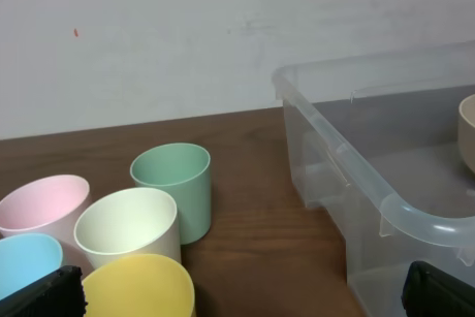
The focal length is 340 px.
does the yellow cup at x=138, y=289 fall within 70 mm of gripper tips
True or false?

False

